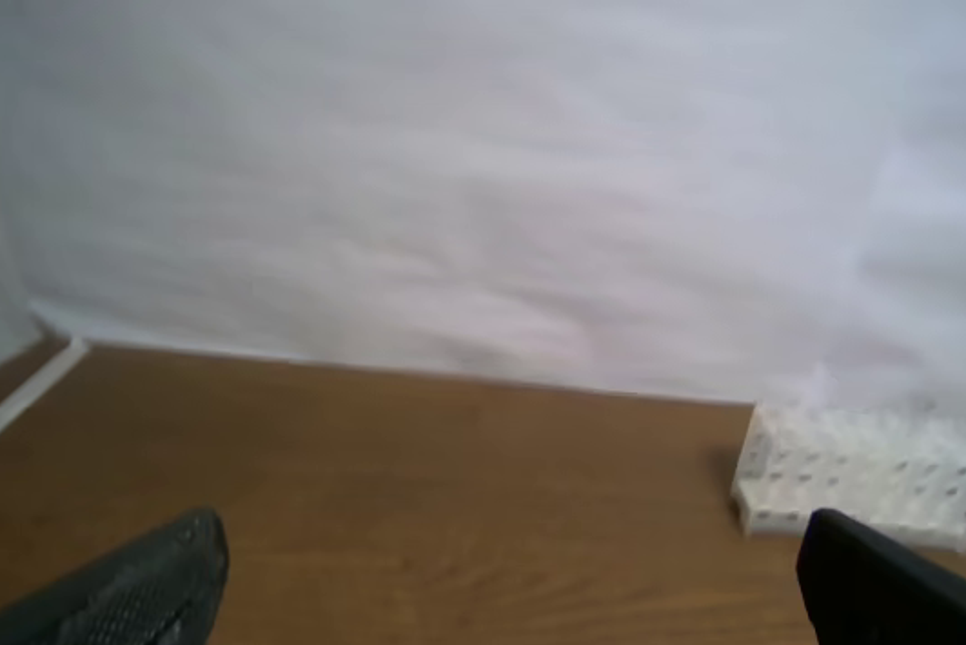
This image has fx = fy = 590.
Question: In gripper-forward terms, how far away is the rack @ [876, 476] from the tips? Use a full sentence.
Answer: Looking down the gripper's axis, the fingertips are behind the rack @ [876, 476] by 28 centimeters.

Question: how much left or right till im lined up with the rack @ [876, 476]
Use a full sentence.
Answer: With respect to the gripper tips, the lateral displacement of the rack @ [876, 476] is 27 centimeters to the right.

